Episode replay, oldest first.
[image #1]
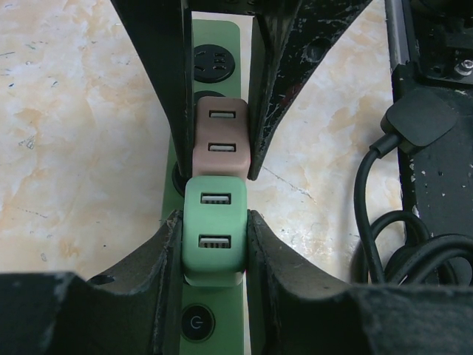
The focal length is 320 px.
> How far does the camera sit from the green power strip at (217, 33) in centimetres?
24.3 centimetres
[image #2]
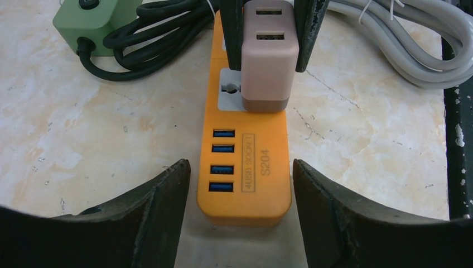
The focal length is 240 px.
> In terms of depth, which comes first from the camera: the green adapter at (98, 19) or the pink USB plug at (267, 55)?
The pink USB plug
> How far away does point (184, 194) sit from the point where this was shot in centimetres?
13.3 centimetres
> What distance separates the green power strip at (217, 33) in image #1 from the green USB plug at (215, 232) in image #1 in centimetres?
17.8 centimetres
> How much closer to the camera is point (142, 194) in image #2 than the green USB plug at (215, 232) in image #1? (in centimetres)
3.2 centimetres
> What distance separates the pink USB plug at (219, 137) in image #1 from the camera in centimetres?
14.3 centimetres
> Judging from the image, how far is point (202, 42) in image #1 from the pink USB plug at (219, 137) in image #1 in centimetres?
12.9 centimetres
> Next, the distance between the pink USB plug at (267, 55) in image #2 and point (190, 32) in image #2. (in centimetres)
12.3 centimetres
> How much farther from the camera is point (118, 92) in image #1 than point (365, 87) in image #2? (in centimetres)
5.8 centimetres
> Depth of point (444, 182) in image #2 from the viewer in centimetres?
15.5 centimetres
